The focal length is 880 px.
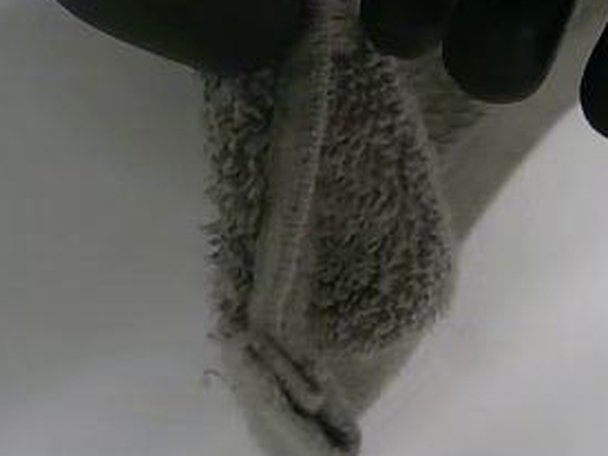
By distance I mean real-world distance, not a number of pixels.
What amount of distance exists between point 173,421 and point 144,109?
0.239ft

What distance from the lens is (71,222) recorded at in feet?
0.67

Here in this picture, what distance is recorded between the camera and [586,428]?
9.73 inches

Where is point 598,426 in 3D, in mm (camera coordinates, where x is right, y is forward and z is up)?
(83, 248, -56)

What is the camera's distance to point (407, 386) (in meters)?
0.23

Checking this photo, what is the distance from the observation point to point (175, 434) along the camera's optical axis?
0.692 feet

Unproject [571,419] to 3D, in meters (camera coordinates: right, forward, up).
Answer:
(0.075, 0.246, -0.053)

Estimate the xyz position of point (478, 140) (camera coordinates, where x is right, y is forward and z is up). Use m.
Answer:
(0.049, 0.239, 0.024)

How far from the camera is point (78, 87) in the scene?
20.5cm

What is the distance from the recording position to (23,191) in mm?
201

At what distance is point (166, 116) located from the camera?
21.1cm

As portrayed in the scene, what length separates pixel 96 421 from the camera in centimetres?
20.6

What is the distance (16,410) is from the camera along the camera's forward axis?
0.20m
